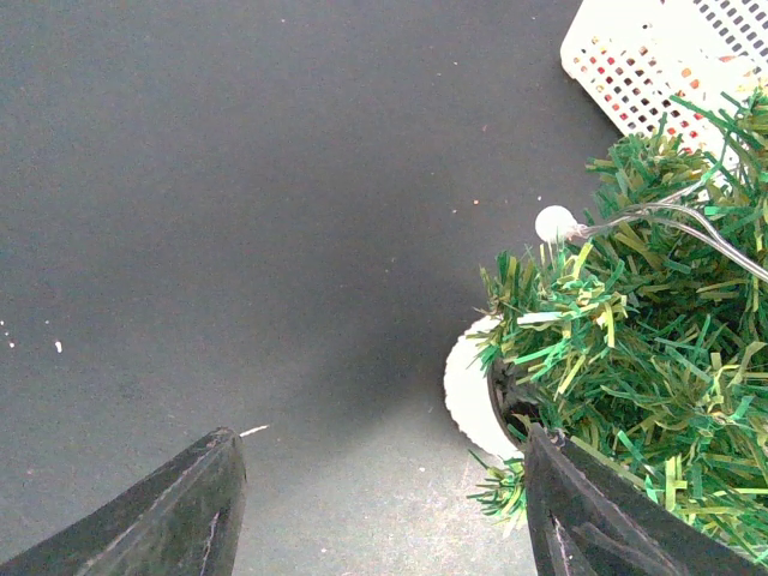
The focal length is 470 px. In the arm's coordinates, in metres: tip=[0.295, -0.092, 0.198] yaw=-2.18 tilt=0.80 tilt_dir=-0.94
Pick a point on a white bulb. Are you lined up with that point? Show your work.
White bulb: at (556, 223)
Going straight down, the gripper lands at: (283, 442)
Gap right in the picture ≈ 0.091 m
Gap up in the picture ≈ 0.089 m
Picture right, in the arm's axes = (cos(yaw), sin(yaw)) = (cos(-2.18), sin(-2.18)) = (-0.572, -0.820)
Picture up, in the arm's axes = (-sin(yaw), cos(yaw)) = (0.820, -0.572)
Move = gap right * picture right + gap up * picture up = 0.091 * (-0.572, -0.820) + 0.089 * (0.820, -0.572) = (0.021, -0.126) m
Target = tip + move = (0.295, -0.092) + (0.021, -0.126) = (0.316, -0.218) m
Length of the move = sqrt(0.021^2 + (-0.126)^2) = 0.128 m
Lined up (within 0.02 m)? 0.128 >= 0.02, so no
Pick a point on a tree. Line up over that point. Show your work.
Tree: at (648, 360)
Going straight down, the gripper lands at: (283, 442)
Gap right in the picture ≈ 0.069 m
Gap up in the picture ≈ 0.022 m
Picture right, in the arm's axes = (cos(yaw), sin(yaw)) = (cos(-2.18), sin(-2.18)) = (-0.572, -0.820)
Picture up, in the arm's axes = (-sin(yaw), cos(yaw)) = (0.820, -0.572)
Move = gap right * picture right + gap up * picture up = 0.069 * (-0.572, -0.820) + 0.022 * (0.820, -0.572) = (-0.021, -0.069) m
Target = tip + move = (0.295, -0.092) + (-0.021, -0.069) = (0.274, -0.161) m
Length of the move = sqrt((-0.021)^2 + (-0.069)^2) = 0.072 m
Lined up before the move (within 0.02 m)? 0.072 >= 0.02, so no
